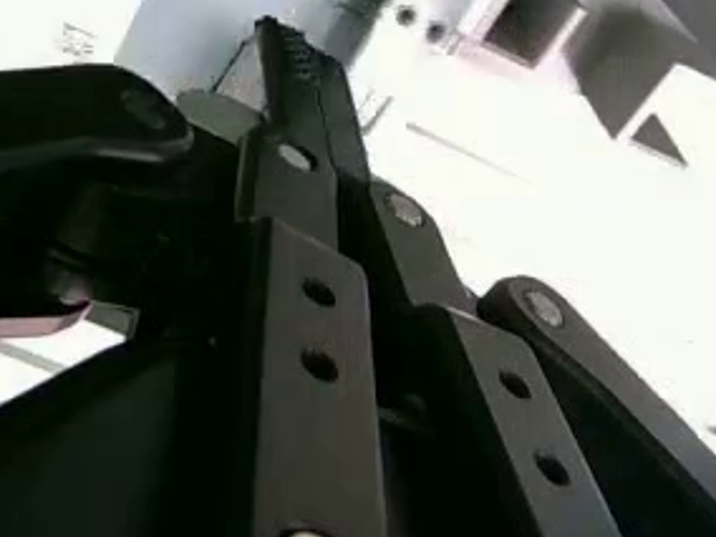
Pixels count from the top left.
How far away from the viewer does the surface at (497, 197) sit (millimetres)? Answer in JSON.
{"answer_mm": 442}
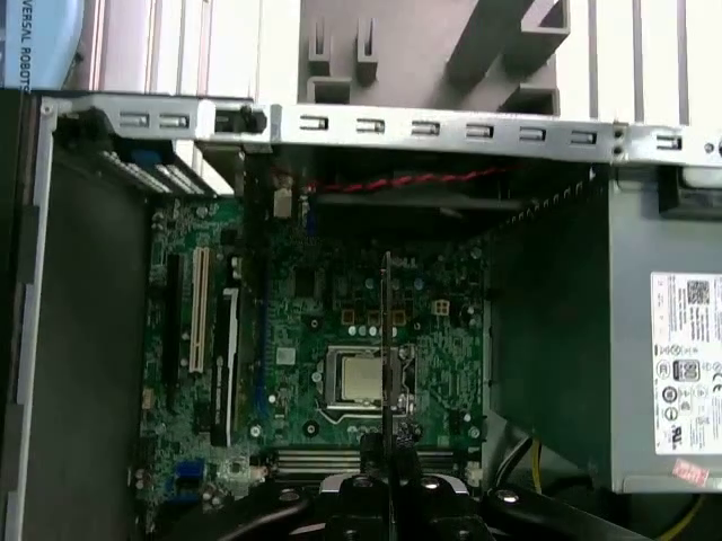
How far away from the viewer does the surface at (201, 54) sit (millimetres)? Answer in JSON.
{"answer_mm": 347}
